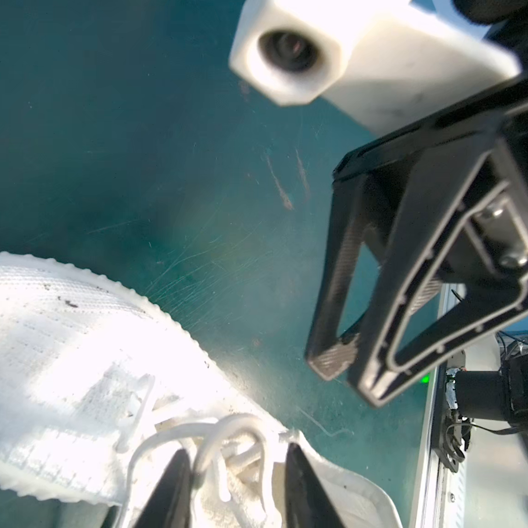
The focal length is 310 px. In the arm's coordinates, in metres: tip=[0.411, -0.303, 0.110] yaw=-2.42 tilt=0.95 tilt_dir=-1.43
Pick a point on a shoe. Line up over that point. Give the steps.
Shoe: at (43, 375)
Where the gripper would land: (164, 433)
Gap right in the picture ≈ -0.045 m
Gap up in the picture ≈ 0.022 m
Picture right, in the arm's axes = (cos(yaw), sin(yaw)) = (cos(-2.42), sin(-2.42)) = (-0.751, -0.661)
Picture up, in the arm's axes = (-sin(yaw), cos(yaw)) = (0.661, -0.751)
Move = gap right * picture right + gap up * picture up = -0.045 * (-0.751, -0.661) + 0.022 * (0.661, -0.751) = (0.048, 0.013) m
Target = tip + move = (0.411, -0.303) + (0.048, 0.013) = (0.459, -0.290) m
Distance to move = sqrt(0.048^2 + 0.013^2) = 0.050 m
Already lined up (within 0.02 m)? 0.050 >= 0.02, so no
